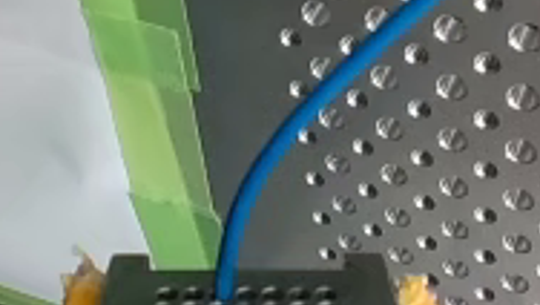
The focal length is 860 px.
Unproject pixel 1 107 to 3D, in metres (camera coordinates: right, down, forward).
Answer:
(-0.119, -0.020, 0.379)

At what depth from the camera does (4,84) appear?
364 millimetres

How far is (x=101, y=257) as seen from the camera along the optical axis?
42.3cm

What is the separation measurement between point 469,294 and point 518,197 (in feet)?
0.180

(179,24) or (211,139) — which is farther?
(211,139)

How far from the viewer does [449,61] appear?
24.8 cm

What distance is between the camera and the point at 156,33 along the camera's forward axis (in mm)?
295

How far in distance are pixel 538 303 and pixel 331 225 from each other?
0.076 metres

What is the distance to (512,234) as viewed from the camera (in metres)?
0.283

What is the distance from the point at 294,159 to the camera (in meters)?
0.307

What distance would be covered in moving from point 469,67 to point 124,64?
12.7cm

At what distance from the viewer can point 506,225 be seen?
0.282 metres

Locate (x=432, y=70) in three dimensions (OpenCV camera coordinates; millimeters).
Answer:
(47, -24, 253)

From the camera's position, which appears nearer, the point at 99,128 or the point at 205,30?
the point at 205,30

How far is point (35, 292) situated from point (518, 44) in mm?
345

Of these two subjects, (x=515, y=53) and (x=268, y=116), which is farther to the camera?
(x=268, y=116)

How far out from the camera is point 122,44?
1.004ft

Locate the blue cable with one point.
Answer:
(394, 33)
